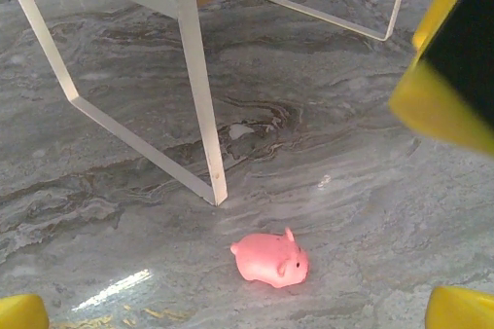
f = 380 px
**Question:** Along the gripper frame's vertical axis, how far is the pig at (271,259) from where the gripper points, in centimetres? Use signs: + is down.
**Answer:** 7.9

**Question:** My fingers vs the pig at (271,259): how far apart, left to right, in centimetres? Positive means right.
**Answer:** 2.4

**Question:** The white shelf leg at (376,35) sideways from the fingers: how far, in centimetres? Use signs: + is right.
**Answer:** 16.3

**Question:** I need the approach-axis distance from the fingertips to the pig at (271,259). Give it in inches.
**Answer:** 4.7

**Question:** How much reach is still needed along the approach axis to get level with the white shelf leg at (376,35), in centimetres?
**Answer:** 38.3

